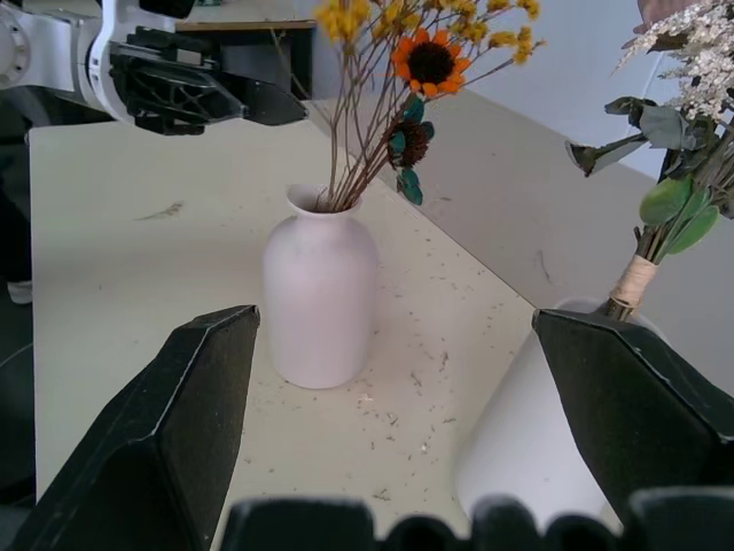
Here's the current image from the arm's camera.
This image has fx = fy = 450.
closest to lens, the point at (138, 87) or the point at (486, 214): The point at (138, 87)
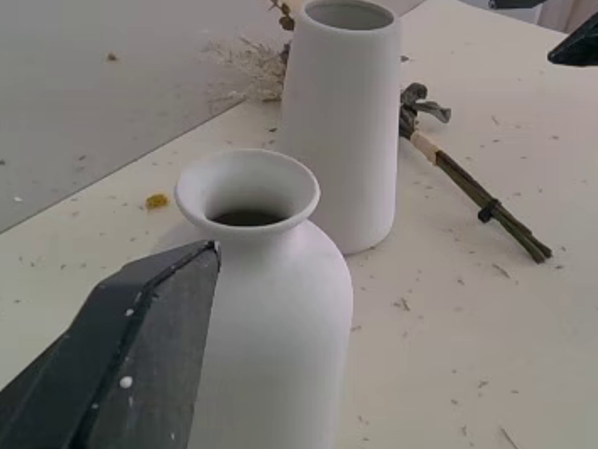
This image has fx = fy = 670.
closest to lens, the point at (431, 432) or the point at (27, 201): The point at (431, 432)
